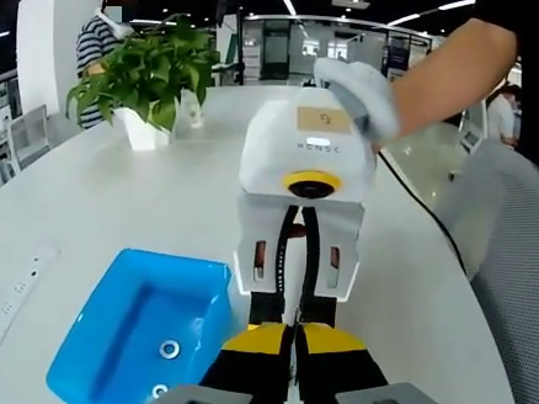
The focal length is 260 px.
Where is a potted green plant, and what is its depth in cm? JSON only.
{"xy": [159, 69], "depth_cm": 42.2}
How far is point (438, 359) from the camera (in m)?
0.184
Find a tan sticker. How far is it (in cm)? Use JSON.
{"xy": [320, 120], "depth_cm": 11.4}
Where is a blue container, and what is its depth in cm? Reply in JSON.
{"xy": [151, 298], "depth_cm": 23.3}
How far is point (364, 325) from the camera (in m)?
0.224
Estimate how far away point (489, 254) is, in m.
0.269
